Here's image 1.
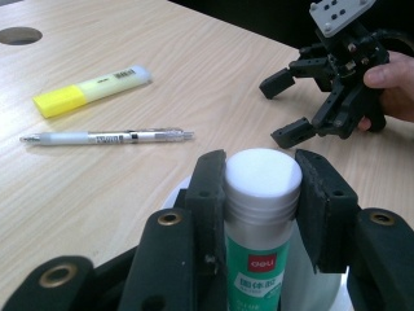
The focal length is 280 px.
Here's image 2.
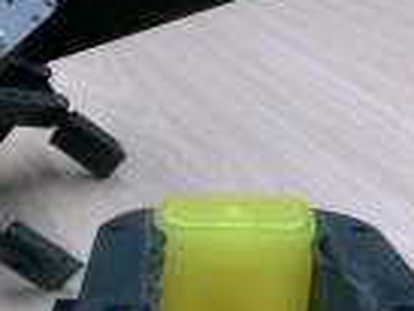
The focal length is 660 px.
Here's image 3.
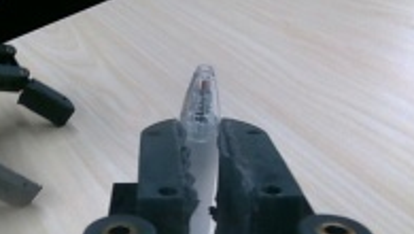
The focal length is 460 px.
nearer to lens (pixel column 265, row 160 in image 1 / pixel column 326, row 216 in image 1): Pixel column 326, row 216 in image 1.
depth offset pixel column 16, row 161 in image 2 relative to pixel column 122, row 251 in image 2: 0.323 m.
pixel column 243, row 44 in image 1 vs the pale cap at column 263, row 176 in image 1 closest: The pale cap at column 263, row 176 in image 1.
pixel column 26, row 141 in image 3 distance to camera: 0.348 m.
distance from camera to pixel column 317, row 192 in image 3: 0.285 m.
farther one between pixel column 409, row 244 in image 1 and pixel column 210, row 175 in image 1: Pixel column 210, row 175 in image 1.
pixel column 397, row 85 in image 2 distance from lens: 0.449 m.
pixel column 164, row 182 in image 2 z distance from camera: 0.383 m.
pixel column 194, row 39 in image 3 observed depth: 0.439 m.
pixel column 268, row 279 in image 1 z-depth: 0.107 m.
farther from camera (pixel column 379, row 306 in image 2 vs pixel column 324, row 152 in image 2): Pixel column 324, row 152 in image 2.
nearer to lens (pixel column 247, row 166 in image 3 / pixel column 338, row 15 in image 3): Pixel column 247, row 166 in image 3.
